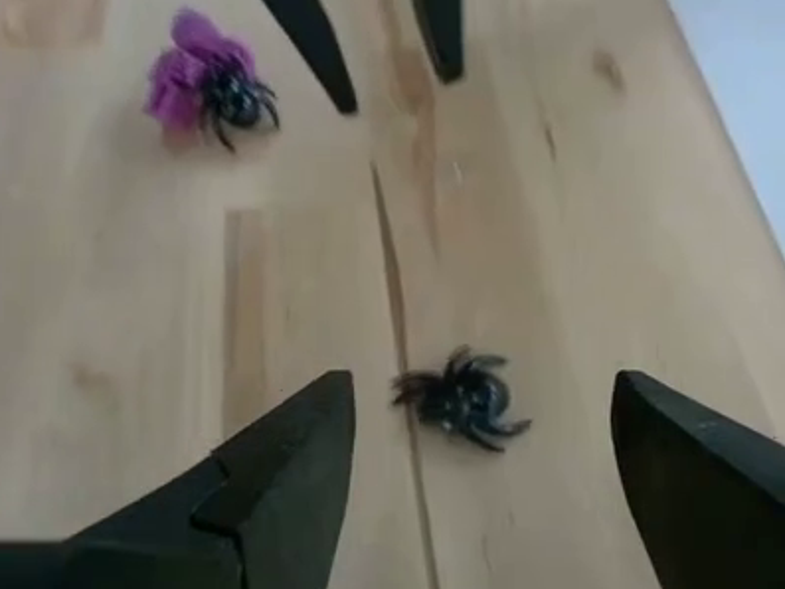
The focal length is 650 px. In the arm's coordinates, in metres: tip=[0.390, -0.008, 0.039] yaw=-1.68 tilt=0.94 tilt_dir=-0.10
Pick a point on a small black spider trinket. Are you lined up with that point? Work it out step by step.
Small black spider trinket: at (461, 400)
Spot straight below the gripper: (482, 490)
Offset right in the picture ≈ -0.004 m
Offset up in the picture ≈ 0.021 m
Picture right, in the arm's axes = (cos(yaw), sin(yaw)) = (cos(-1.68), sin(-1.68)) = (-0.109, -0.994)
Picture up, in the arm's axes = (-sin(yaw), cos(yaw)) = (0.994, -0.109)
Move = offset right × picture right + offset up × picture up = -0.004 × (-0.109, -0.994) + 0.021 × (0.994, -0.109) = (0.021, 0.002) m
New position = tip + move = (0.390, -0.008) + (0.021, 0.002) = (0.411, -0.006) m
Distance to move = √(0.021² + 0.002²) = 0.021 m
Lined up (within 0.02 m)? 0.021 ≥ 0.02, so no
